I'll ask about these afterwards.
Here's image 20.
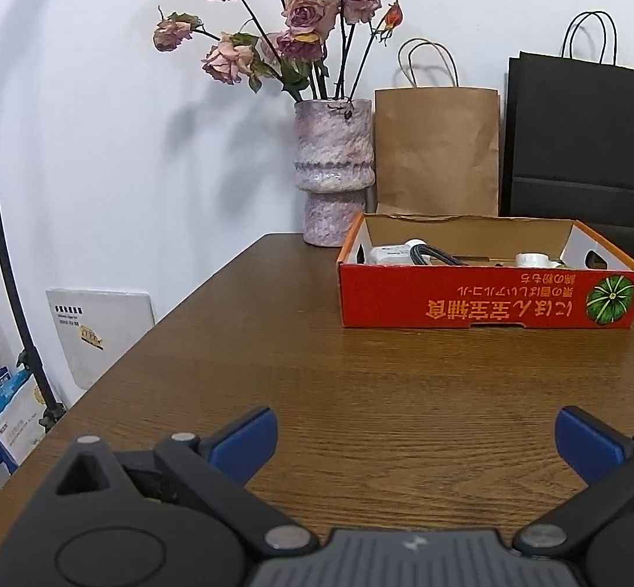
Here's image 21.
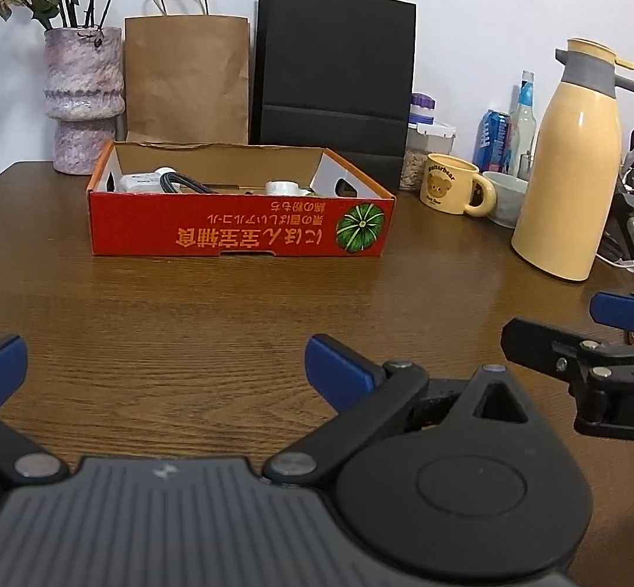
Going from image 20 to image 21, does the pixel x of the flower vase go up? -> no
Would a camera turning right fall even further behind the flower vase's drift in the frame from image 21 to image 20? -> no
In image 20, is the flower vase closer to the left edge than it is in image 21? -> no
